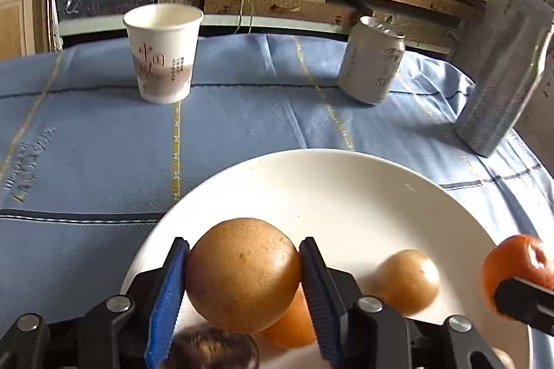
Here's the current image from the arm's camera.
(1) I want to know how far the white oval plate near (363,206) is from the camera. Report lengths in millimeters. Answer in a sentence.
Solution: The distance from the camera to the white oval plate near (363,206) is 211 mm.
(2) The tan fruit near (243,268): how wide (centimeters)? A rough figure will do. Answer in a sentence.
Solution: The breadth of the tan fruit near (243,268) is about 4 cm.
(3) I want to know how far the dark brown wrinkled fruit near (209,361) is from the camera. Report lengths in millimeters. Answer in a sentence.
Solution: The camera is separated from the dark brown wrinkled fruit near (209,361) by 113 mm.
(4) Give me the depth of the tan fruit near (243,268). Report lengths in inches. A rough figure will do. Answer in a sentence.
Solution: The range from the camera to the tan fruit near (243,268) is 4 in.
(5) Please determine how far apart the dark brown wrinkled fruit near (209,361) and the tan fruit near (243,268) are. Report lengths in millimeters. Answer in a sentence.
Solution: The real-world distance between the dark brown wrinkled fruit near (209,361) and the tan fruit near (243,268) is approximately 52 mm.
